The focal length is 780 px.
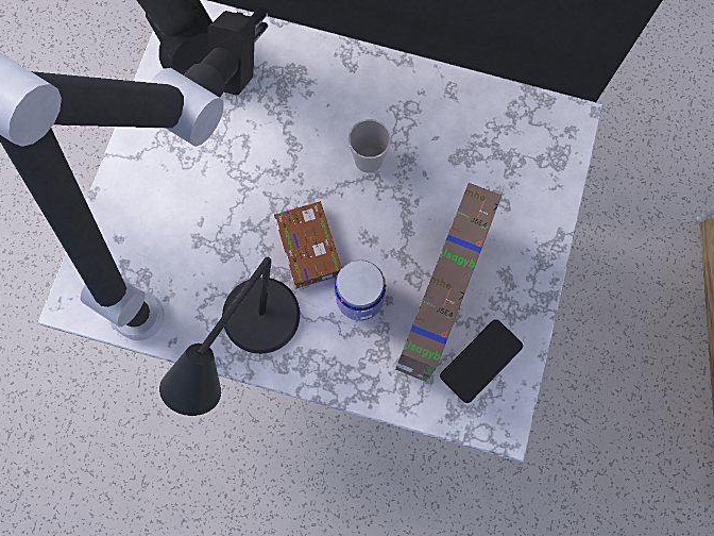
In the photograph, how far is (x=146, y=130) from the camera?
1.498 metres

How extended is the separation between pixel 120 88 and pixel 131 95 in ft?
0.044

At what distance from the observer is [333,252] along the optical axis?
1400 mm

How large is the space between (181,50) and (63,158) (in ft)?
1.911

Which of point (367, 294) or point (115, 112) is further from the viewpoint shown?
point (367, 294)

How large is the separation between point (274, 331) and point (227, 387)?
911 millimetres

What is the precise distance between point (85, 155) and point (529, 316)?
1.578 metres

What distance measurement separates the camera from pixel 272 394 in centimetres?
223.3

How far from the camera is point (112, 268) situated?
112.6 cm

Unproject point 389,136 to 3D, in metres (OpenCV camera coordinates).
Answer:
(0.058, -0.233, 1.390)

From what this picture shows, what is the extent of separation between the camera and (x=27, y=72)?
74.2 cm

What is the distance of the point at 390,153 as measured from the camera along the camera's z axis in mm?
1487

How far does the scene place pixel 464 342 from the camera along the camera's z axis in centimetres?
139.7

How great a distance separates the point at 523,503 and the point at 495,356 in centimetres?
94.4

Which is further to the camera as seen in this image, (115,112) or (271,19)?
(271,19)

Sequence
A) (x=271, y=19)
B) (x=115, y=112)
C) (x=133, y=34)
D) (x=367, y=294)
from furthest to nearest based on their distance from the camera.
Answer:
(x=133, y=34), (x=271, y=19), (x=367, y=294), (x=115, y=112)

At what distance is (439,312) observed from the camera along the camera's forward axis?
47.88 inches

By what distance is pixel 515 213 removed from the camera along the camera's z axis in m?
1.458

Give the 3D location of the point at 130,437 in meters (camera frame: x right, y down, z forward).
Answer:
(-0.632, 0.473, 2.203)

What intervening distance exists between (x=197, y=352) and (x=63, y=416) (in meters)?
1.254

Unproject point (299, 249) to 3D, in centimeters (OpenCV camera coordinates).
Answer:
(-10.3, -3.3, 140.1)

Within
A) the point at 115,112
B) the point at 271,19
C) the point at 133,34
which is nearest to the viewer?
the point at 115,112
